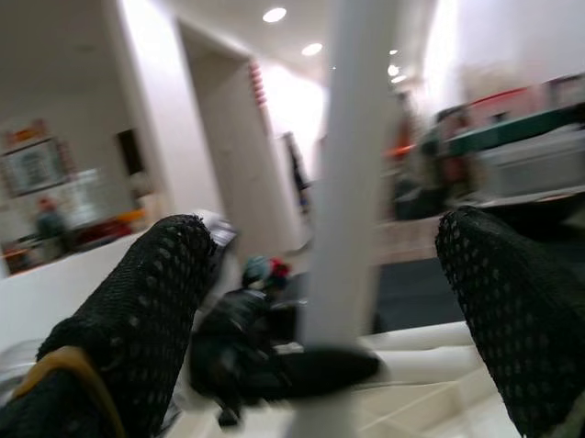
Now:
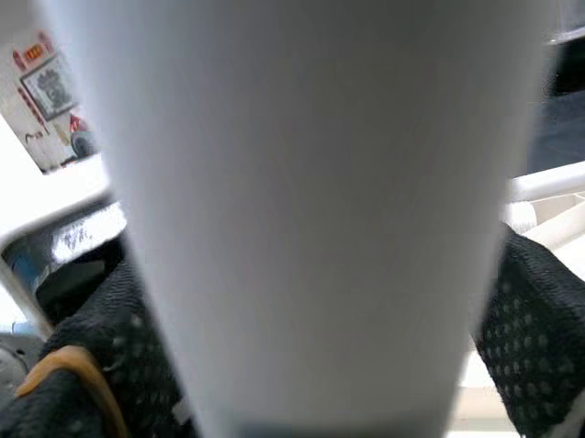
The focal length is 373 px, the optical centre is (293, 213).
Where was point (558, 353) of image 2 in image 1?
on the gripper
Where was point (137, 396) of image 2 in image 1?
on the gripper
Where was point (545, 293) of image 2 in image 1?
on the gripper
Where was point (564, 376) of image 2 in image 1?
on the gripper
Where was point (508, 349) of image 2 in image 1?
on the gripper
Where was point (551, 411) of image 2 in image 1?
on the gripper
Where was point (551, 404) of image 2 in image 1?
on the gripper
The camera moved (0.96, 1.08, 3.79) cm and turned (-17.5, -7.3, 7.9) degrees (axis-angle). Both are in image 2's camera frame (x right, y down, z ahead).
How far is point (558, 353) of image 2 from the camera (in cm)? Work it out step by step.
In image 1: it moves with the camera, so can't triangulate
Depth ≈ 5.4 cm
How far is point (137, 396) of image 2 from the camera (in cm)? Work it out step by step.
In image 1: it moves with the camera, so can't triangulate
Depth ≈ 6.1 cm
